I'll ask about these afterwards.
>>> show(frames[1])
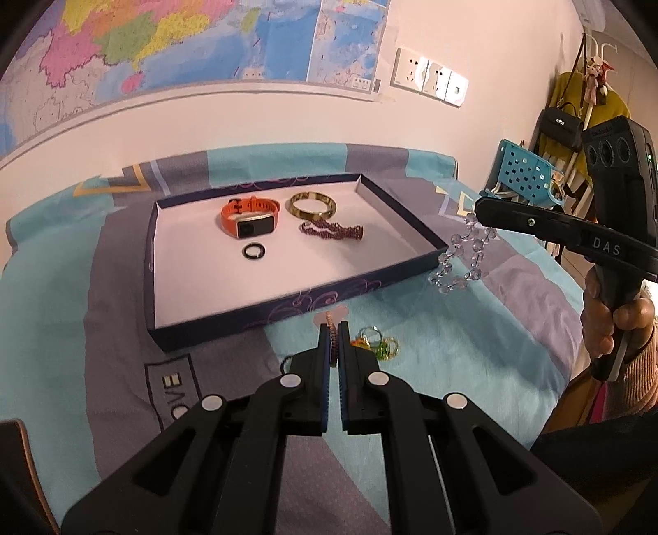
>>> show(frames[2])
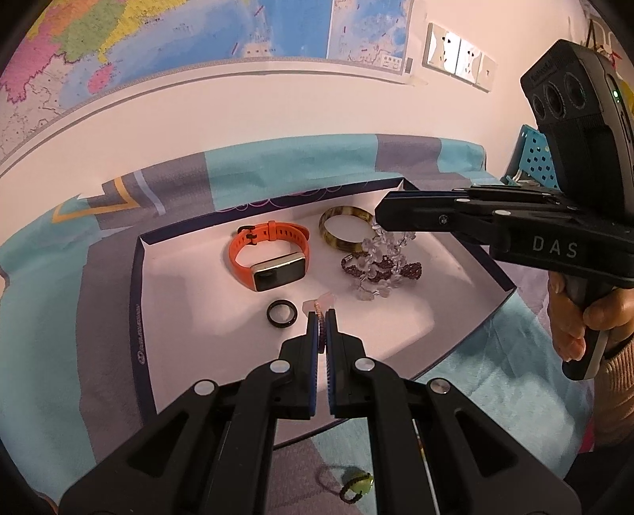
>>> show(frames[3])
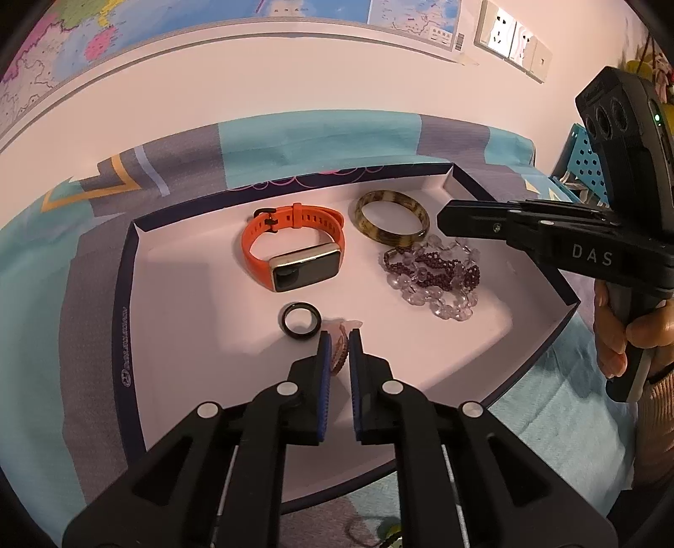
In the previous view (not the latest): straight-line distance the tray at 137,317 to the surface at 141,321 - 0.4 cm
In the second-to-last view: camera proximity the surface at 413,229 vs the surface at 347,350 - the surface at 347,350
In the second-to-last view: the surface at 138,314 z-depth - 13.4 cm
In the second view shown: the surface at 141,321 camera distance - 13.4 cm
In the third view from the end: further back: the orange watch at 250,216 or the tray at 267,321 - the orange watch
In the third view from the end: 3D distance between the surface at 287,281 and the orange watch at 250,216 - 8.3 cm
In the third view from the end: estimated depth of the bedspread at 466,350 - 20.4 cm
